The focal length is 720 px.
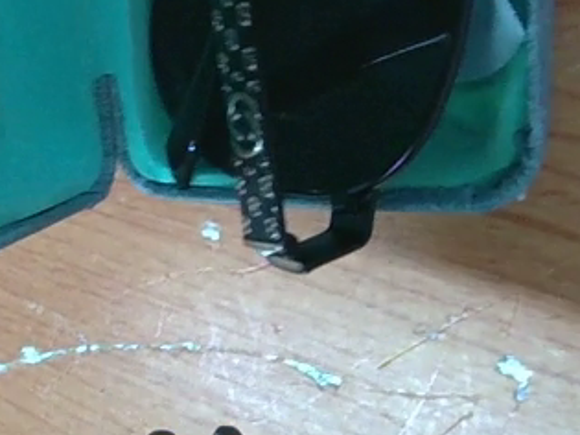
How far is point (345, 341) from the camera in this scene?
0.132 m

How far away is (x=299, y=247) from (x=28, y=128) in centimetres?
4.5

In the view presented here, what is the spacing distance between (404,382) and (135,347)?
57 millimetres

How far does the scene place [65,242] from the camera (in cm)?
15.3

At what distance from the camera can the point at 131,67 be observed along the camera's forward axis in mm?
118

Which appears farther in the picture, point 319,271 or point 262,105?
point 319,271

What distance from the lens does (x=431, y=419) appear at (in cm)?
12.8

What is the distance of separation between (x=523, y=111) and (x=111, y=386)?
0.347 feet

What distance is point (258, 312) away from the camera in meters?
0.137

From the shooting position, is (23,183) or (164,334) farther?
(164,334)

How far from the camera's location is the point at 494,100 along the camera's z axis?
9.7 centimetres

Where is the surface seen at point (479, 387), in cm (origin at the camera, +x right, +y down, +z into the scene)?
(3.1, 2.8, 12.4)

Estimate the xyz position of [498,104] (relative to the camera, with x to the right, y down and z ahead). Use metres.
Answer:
(0.026, -0.014, 0.096)

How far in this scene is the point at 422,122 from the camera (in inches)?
3.61

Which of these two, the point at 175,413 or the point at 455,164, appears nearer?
the point at 455,164

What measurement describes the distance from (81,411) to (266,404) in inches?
1.94

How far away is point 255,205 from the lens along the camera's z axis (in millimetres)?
90
